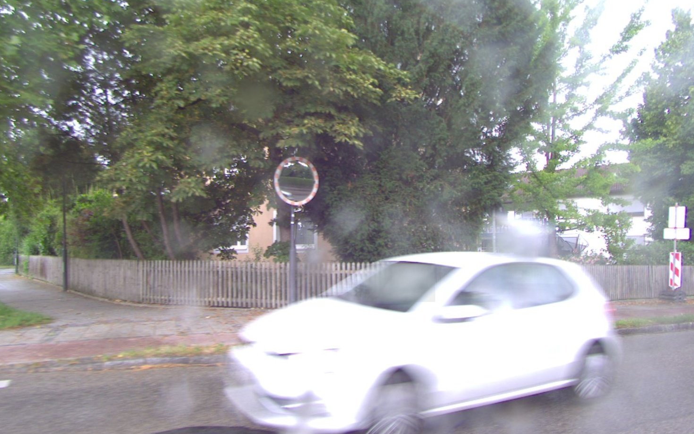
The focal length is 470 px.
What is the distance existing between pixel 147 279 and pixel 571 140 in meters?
12.6

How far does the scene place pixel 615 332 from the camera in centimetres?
497

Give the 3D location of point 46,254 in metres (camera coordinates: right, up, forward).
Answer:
(-11.53, -1.36, 17.04)

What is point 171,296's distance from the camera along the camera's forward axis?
10.3 meters

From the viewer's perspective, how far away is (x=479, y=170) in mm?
10599

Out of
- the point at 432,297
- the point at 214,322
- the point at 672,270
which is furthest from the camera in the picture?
the point at 672,270

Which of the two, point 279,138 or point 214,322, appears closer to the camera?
point 214,322

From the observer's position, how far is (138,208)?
9.01 meters

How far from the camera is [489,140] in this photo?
10.1 m

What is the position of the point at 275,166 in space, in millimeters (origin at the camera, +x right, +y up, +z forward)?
(-1469, 989, 9531)

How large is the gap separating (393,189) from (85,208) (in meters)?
11.0

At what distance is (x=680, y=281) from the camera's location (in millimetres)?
15399

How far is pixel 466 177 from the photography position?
10.2 m

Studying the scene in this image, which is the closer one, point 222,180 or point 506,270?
point 506,270

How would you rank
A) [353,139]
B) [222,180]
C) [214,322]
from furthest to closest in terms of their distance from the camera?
[222,180] > [353,139] > [214,322]

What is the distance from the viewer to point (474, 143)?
32.7 feet

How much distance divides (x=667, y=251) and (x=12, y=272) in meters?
27.6

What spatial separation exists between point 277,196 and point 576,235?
123 feet

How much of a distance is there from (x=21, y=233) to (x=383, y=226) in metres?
22.5

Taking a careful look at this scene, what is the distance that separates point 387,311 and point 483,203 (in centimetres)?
751

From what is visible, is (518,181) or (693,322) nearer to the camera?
(693,322)

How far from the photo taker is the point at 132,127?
27.8 feet

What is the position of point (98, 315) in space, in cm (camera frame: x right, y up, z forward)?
(-467, -178, 838)
